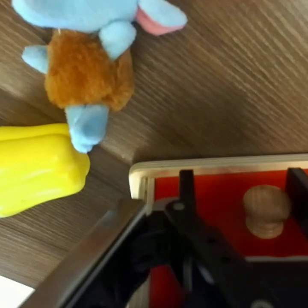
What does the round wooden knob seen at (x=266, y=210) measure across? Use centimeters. Around 2.2 centimeters across.
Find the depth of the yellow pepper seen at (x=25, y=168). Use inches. It's 6.4 inches away.
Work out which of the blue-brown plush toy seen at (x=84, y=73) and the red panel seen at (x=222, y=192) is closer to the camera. I'd say the blue-brown plush toy.
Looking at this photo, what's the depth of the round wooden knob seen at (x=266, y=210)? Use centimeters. Its depth is about 15.5 centimeters.
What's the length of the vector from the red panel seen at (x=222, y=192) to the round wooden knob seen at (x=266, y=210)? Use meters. About 0.035 meters, straight-line.
